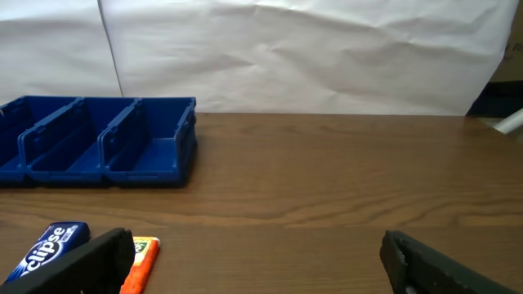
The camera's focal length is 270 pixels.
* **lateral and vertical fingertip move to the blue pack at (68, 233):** left 20 cm / down 13 cm
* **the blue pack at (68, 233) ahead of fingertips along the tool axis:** 12 cm
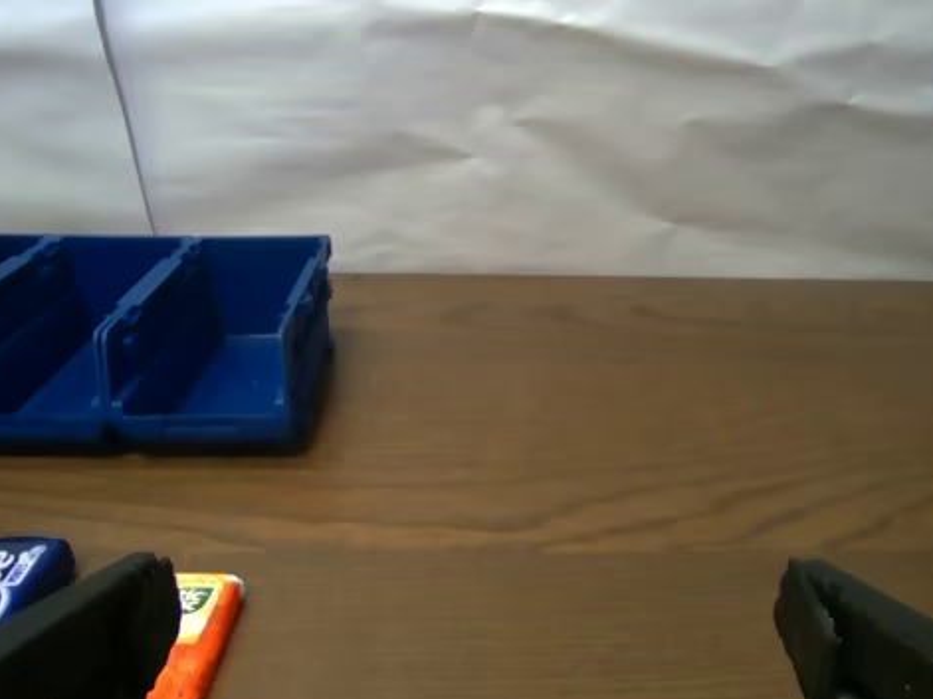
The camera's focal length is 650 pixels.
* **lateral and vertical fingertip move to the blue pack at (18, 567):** left 20 cm / down 13 cm
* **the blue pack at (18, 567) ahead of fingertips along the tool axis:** 12 cm
